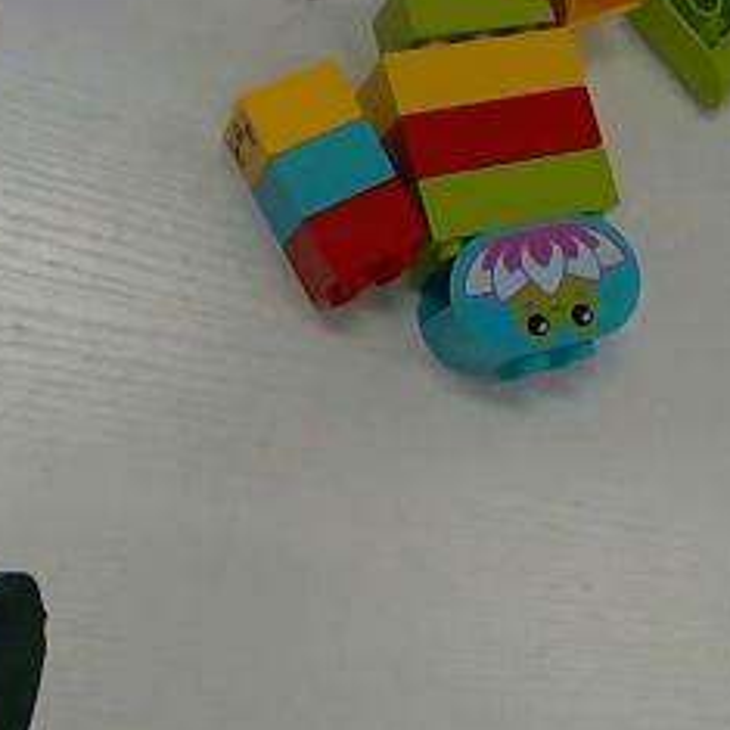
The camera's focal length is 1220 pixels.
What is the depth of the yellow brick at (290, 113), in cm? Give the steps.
Actual size ≈ 4.0 cm
Endpoints: (231, 151), (346, 78)
Apparent size = √((346 - 231)² + (151 - 78)²) = 136 px
Depth = focal length · actual size / apparent size = 1220 · 4.0 / 136 = 35.9 cm
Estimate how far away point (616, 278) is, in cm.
36.6
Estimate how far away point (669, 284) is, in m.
0.408
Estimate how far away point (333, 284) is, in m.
0.341
